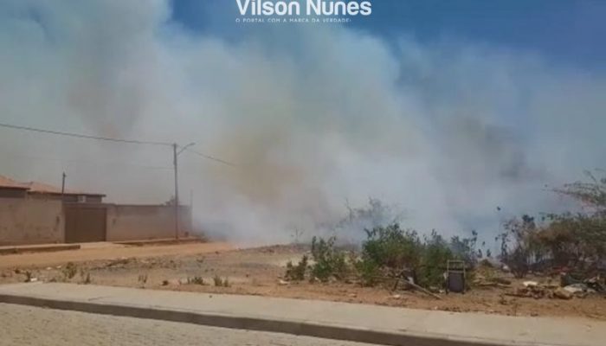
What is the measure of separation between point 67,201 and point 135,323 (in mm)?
34621

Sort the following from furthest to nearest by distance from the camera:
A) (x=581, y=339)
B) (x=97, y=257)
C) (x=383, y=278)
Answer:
1. (x=97, y=257)
2. (x=383, y=278)
3. (x=581, y=339)

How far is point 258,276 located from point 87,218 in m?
24.8

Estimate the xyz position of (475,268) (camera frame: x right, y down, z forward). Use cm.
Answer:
(390, 216, 1445)

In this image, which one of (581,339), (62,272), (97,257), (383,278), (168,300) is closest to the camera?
(581,339)

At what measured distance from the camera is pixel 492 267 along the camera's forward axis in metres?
15.9

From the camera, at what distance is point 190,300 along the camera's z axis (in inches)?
405

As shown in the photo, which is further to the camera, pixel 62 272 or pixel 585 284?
pixel 62 272

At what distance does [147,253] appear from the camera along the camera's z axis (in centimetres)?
2800

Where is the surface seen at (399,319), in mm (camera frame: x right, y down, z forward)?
(1278, 1942, 8469)

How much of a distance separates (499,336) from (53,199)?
31576 millimetres

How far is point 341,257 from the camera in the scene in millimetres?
14391

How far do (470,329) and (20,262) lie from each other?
18939 mm

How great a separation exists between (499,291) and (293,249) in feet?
64.0

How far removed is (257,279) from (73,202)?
2758 cm

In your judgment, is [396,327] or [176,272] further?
[176,272]

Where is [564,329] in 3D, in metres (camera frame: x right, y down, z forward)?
(3.16, 1.90, 7.75)

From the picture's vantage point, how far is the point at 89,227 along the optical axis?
123 ft

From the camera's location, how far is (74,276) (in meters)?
14.8

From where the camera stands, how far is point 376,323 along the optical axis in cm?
820

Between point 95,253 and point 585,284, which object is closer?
point 585,284

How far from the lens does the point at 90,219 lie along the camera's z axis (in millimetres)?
37656

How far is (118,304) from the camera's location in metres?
9.89
